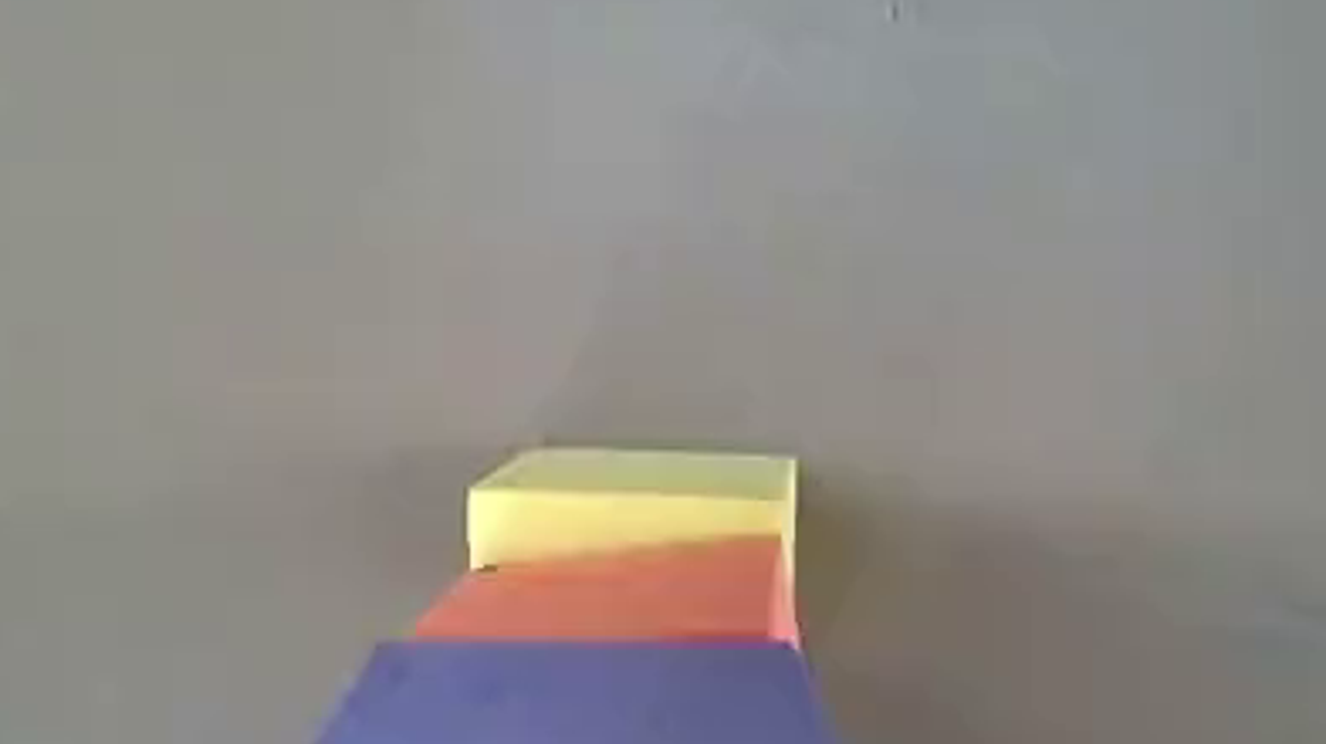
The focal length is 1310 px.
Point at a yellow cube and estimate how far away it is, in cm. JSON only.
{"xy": [559, 502], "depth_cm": 24.7}
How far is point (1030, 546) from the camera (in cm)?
29.6
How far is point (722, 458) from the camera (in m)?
0.294
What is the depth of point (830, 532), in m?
0.301
